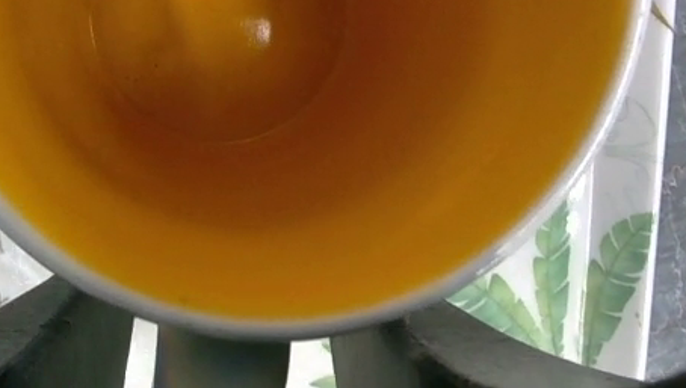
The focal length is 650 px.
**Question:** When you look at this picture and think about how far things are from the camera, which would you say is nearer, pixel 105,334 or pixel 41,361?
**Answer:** pixel 41,361

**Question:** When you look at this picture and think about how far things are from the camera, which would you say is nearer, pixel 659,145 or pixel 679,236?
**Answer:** pixel 659,145

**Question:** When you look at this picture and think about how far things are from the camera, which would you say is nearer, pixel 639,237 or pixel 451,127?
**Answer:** pixel 451,127

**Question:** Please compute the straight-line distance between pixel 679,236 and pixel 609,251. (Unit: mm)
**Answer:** 33 millimeters

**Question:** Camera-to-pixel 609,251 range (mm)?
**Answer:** 226 millimeters

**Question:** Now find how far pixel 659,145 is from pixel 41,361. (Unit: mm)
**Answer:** 191 millimeters

